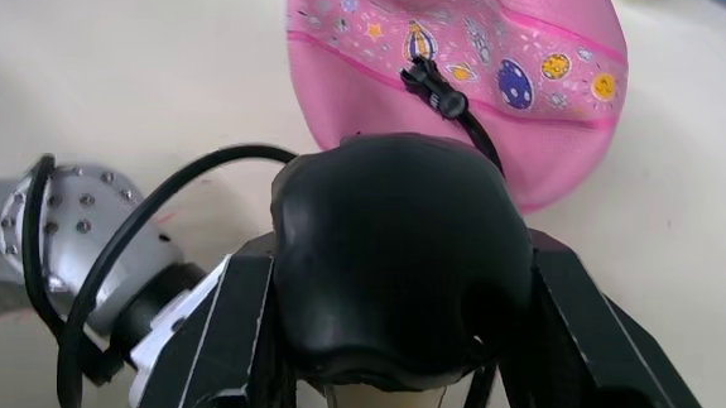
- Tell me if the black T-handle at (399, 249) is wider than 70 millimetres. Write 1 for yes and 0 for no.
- 0
